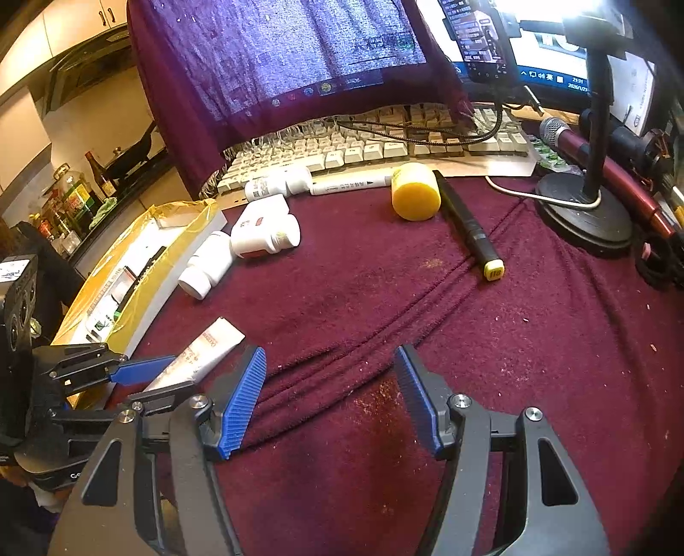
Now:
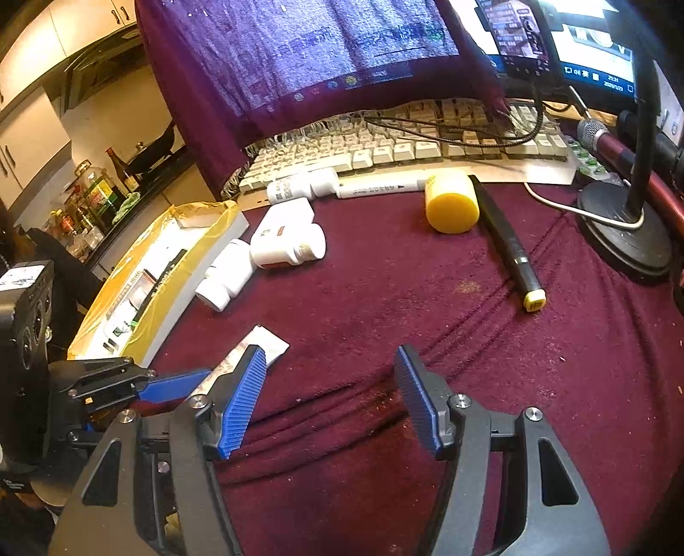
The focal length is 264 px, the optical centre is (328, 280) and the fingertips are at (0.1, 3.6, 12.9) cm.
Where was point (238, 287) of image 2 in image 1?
[219, 275]
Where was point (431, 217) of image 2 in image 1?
[397, 206]
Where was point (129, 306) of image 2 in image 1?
[111, 300]
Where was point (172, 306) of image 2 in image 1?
[155, 296]
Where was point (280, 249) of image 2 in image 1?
[259, 238]
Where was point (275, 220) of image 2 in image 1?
[253, 213]
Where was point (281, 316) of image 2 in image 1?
[259, 300]
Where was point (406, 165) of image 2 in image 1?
[375, 164]
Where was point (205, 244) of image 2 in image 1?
[186, 238]
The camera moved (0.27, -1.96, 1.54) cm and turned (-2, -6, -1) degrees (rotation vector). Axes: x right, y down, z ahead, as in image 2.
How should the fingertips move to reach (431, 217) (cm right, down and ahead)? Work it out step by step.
Match in image 1: (397, 206)
Lens distortion: small
Without the rotation = (397, 206) rotated by (2, 6, 1) degrees = (430, 195)
Shift in y = 195 - 217 = -22 px
Pixels from centre = 195 - 280 = -85 px
Depth = (focal length · move down - pixels from centre · move ahead) / shift = (264 · (-1.96) - (-85) · 1.54) / (-22) = (-517.44 - (-130.9)) / (-22) = -386.54 / (-22) = 17.6 cm
Right of the camera ≈ 7.3 cm
Down from the camera ≈ -4.5 cm
Offset = (right, down, depth) - fingertips = (7.3, -4.5, 17.6) - (0.1, 3.6, 12.9) = (7.2, -8.1, 4.7) cm
Is that point where the fingertips would close? no
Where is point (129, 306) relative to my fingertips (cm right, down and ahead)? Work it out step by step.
Match in image 1: (111, 300)
Lens distortion: too large to triangulate
Depth by eye ≈ 24.8 cm
Right of the camera ≈ -23.7 cm
Down from the camera ≈ 3.0 cm
Offset = (right, down, depth) - fingertips = (-23.7, 3.0, 24.8) - (0.1, 3.6, 12.9) = (-23.8, -0.6, 11.9) cm
Is that point where the fingertips would close? no
